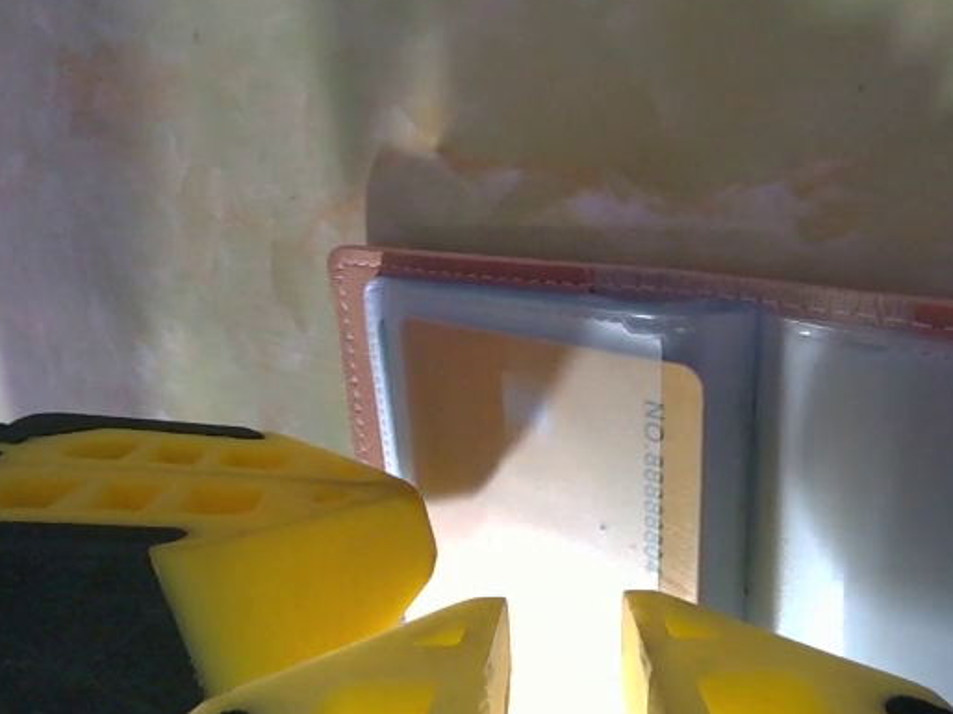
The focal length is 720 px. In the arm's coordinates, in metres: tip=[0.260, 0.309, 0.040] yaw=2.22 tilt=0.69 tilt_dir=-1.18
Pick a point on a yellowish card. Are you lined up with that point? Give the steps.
Yellowish card: at (566, 457)
Spot straight below the gripper: (631, 574)
Gap right in the image ≈ -0.011 m
Gap up in the image ≈ 0.016 m
Image right, in the arm's axes = (cos(yaw), sin(yaw)) = (cos(2.22), sin(2.22)) = (-0.605, 0.797)
Image up, in the arm's axes = (-sin(yaw), cos(yaw)) = (-0.797, -0.605)
Move = gap right * image right + gap up * image up = -0.011 * (-0.605, 0.797) + 0.016 * (-0.797, -0.605) = (-0.006, -0.018) m
New position = tip + move = (0.260, 0.309) + (-0.006, -0.018) = (0.254, 0.291) m
Length of the move = sqrt((-0.006)^2 + (-0.018)^2) = 0.019 m
Lined up (within 0.02 m)? 0.019 < 0.02, so yes
